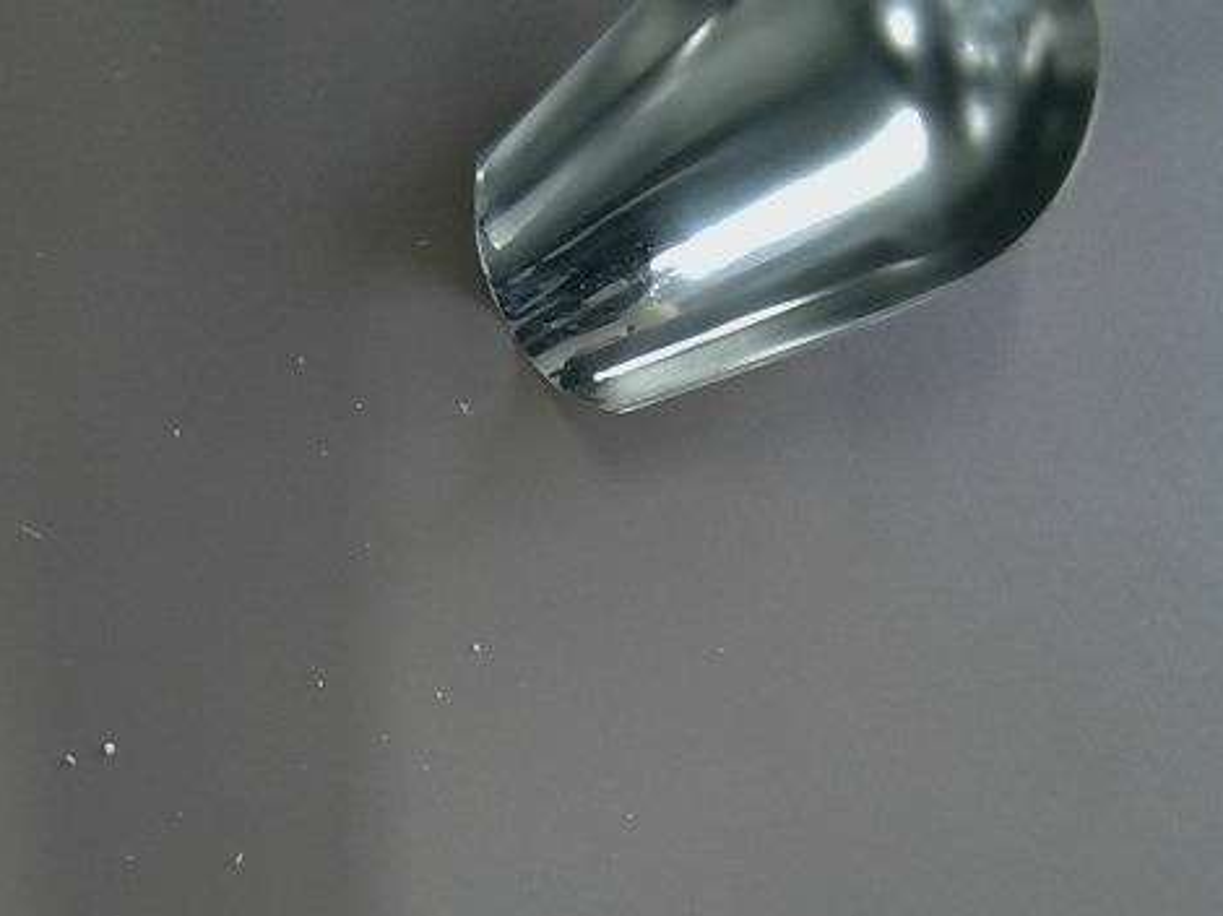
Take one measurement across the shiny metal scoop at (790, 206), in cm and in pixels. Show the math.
Physical span ≈ 13.6 cm
Edges: (474, 206), (1047, 206)
Span in the image = 1047 - 474 = 573 px
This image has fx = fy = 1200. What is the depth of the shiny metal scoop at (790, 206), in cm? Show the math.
Distance from the camera = focal length × physical span / span in the image = 1200 × 13.6 / 573 = 28.5 cm
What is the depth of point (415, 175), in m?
0.312
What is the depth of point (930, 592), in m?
0.323
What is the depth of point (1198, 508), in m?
0.320
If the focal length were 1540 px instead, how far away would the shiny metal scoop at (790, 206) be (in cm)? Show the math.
Distance from the camera = focal length × physical span / span in the image = 1540 × 13.6 / 573 = 36.6 cm
